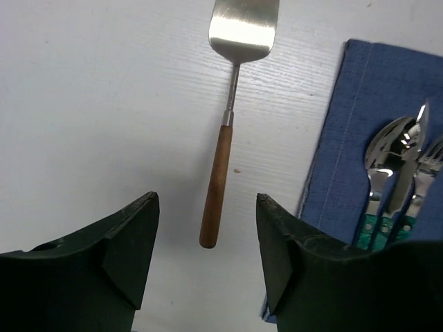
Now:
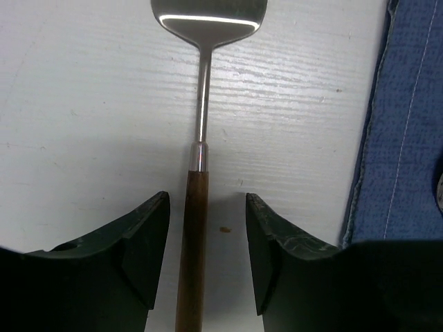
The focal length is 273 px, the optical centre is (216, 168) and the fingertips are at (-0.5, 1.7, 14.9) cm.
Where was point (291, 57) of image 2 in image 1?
[285, 72]
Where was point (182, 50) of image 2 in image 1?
[220, 62]
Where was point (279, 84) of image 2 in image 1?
[276, 88]
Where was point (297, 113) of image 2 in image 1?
[286, 106]
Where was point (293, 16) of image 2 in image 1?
[289, 48]
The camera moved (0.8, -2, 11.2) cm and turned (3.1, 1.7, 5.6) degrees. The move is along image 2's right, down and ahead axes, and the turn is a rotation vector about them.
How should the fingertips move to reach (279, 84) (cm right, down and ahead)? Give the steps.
Same point in image 1: (276, 88)
Lens distortion: small, but the point shifts too little to triangulate reliably
Estimated depth: about 14.7 cm
Right of the camera = (x - centre x) * depth / focal length = (279 - 216) * 14.7 / 273 = 3.4 cm
Down from the camera = (y - centre y) * depth / focal length = (84 - 168) * 14.7 / 273 = -4.5 cm
Offset = (right, down, depth) - fingertips = (3.4, -4.5, 14.7) - (-0.5, 1.7, 14.9) = (3.9, -6.2, -0.2) cm
Between the fingers? no
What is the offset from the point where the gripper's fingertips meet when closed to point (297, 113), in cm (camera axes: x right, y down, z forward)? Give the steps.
Same point in image 1: (286, 106)
Lens distortion: small
With the camera's turn undone = (286, 106) rotated by (-3.1, -1.7, -5.6) degrees = (271, 116)
Parallax in x = 271 - 297 = -26 px
Pixels from centre = 271 - 216 = 55 px
Depth = (focal length * move right - pixels from centre * move ahead) / parallax = (273 * 0.8 - 55 * 11.2) / (-26) = (218.4 - 616) / (-26) = -397.6 / (-26) = 15.3 cm
Right of the camera = (x - centre x) * depth / focal length = (297 - 216) * 15.3 / 273 = 4.5 cm
Down from the camera = (y - centre y) * depth / focal length = (113 - 168) * 15.3 / 273 = -3.1 cm
Offset = (right, down, depth) - fingertips = (4.5, -3.1, 15.3) - (-0.5, 1.7, 14.9) = (5.0, -4.8, 0.4) cm
Between the fingers? no
